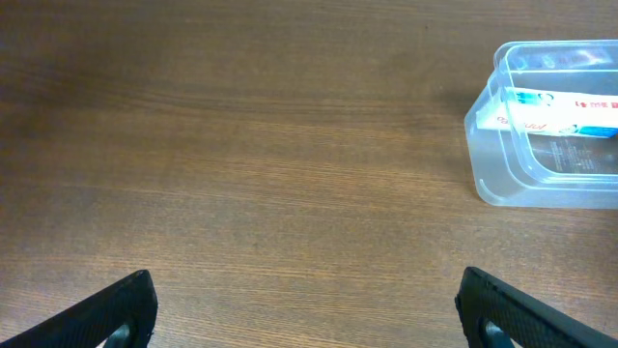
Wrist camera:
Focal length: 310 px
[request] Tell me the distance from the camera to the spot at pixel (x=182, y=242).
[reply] Roughly 315 millimetres from the viewpoint.
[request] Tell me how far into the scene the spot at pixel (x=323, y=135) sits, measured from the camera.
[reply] That's 357 millimetres.
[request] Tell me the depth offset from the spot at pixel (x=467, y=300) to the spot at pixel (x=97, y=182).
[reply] by 250 millimetres
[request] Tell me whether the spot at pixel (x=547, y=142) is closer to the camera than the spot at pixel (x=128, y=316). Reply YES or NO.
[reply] NO
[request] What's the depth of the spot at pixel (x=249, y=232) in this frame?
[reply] 317 millimetres.
